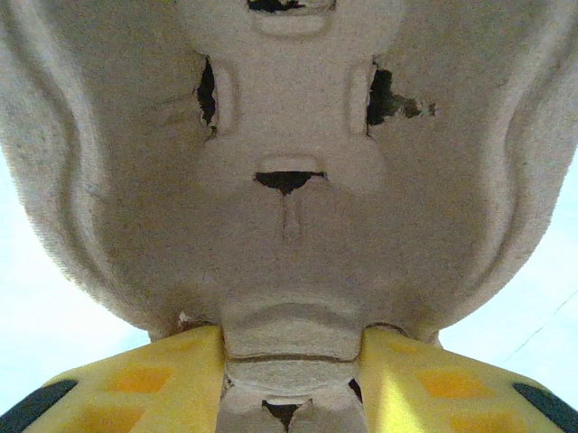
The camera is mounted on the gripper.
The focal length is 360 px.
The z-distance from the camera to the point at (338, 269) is 9 centimeters.
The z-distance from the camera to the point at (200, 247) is 9 centimeters.
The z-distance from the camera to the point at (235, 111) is 10 centimeters.
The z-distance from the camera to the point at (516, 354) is 20 centimeters.
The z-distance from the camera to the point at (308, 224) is 9 centimeters.
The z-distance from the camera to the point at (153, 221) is 9 centimeters.
